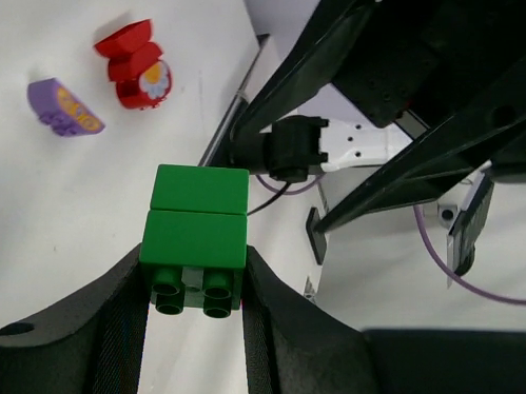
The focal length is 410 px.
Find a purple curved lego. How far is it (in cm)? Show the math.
Pixel: (59, 110)
Edge pixels: (48, 125), (75, 97)
Apparent size = √((75 − 48)² + (125 − 97)²) = 39 px
Physical size ≈ 3.4 cm
Distance from the camera = focal length × physical size / apparent size = 410 × 3.4 / 39 = 35.7 cm
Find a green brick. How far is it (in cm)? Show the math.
Pixel: (183, 189)
Edge pixels: (154, 186), (247, 192)
Apparent size = √((247 − 154)² + (192 − 186)²) = 93 px
Physical size ≈ 3.1 cm
Distance from the camera = focal length × physical size / apparent size = 410 × 3.1 / 93 = 13.7 cm
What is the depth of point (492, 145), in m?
0.17
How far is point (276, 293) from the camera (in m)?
0.10
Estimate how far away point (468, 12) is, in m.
0.17
